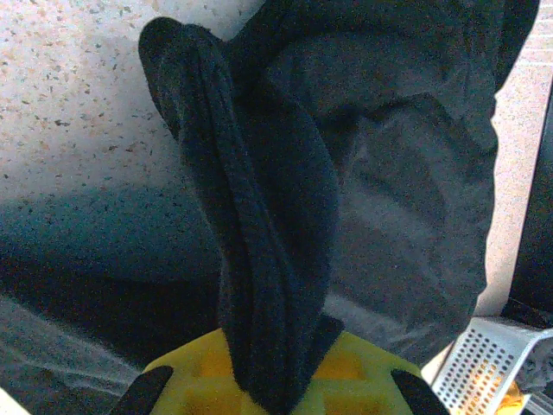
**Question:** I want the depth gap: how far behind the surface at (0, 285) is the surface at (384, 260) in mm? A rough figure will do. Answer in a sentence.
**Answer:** Along the depth axis, the surface at (384, 260) lies beyond the surface at (0, 285) by 193 millimetres.

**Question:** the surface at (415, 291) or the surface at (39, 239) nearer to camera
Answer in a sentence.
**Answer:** The surface at (415, 291) and the surface at (39, 239) differ in depth, and the closer of them is the surface at (39, 239).

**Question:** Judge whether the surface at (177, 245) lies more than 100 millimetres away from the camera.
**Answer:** Yes

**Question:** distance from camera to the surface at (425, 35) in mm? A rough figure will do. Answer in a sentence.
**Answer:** The camera depth at the surface at (425, 35) is 275 millimetres.

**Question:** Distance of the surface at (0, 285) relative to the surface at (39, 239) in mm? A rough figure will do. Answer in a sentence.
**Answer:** The surface at (0, 285) lies at a distance from the surface at (39, 239) of about 28 millimetres.

